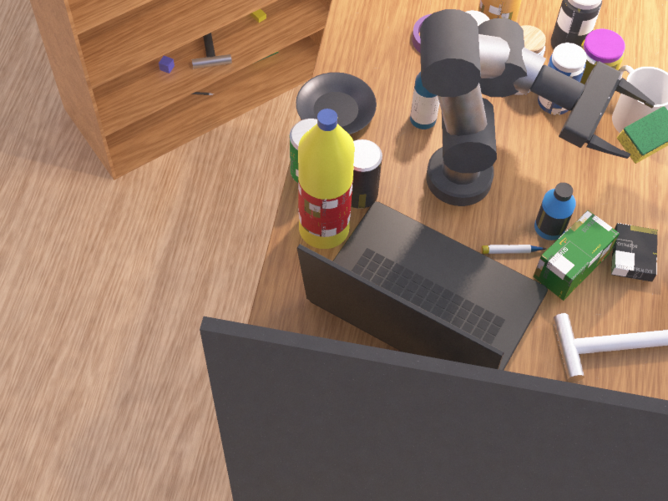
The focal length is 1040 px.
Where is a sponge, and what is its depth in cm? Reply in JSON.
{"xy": [645, 135], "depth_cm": 170.3}
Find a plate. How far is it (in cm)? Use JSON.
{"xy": [338, 98], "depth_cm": 195.0}
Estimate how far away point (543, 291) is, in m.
1.739
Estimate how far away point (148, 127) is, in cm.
307.2
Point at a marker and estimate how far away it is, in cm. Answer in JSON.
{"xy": [510, 249], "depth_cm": 177.8}
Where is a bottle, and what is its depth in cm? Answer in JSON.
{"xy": [325, 182], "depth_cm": 161.1}
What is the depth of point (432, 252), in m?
1.773
